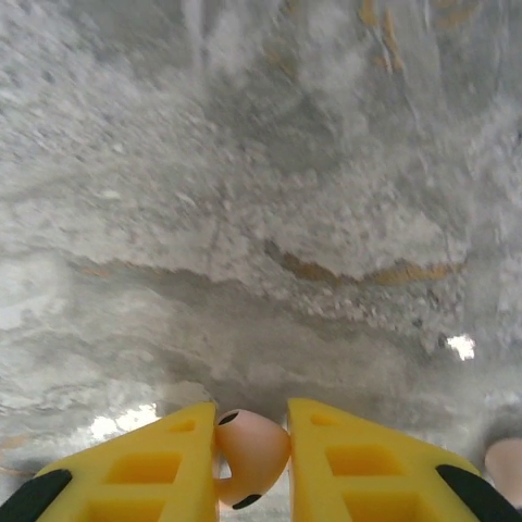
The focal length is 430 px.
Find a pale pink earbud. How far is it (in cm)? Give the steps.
Location: (253, 455)
Endpoints: (252, 413), (255, 497)
Size in pixels = sqrt((255 - 252)**2 + (497 - 413)**2) = 84 px
Actual size ~ 1.8 cm
Distance = focal length * actual size / size in pixels = 430 * 1.8 / 84 = 9.2 cm
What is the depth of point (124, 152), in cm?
8.2
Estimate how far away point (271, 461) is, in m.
0.09
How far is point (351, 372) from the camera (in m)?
0.09
